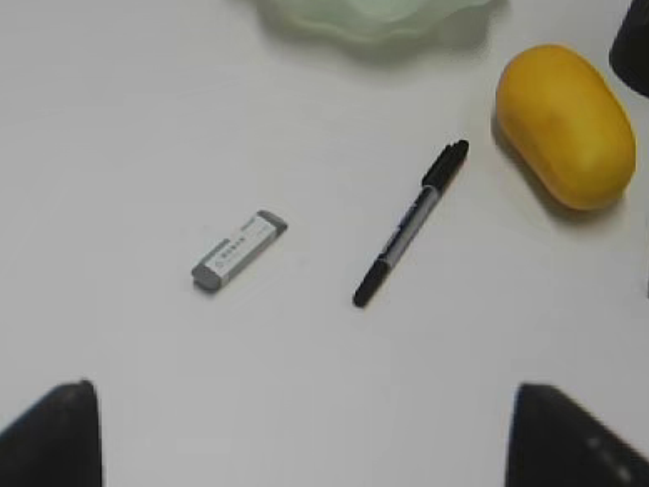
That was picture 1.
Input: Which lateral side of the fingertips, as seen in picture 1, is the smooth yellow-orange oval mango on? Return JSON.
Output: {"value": "right"}
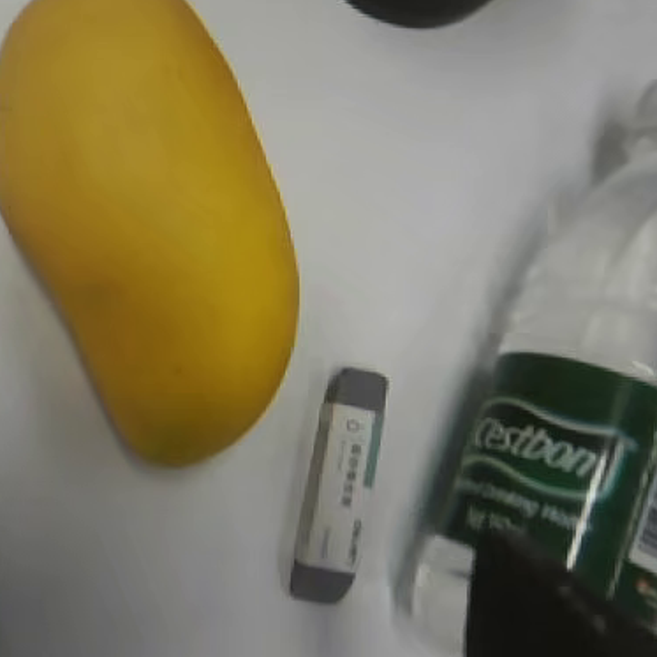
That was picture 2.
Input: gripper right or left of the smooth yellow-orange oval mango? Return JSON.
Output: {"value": "right"}
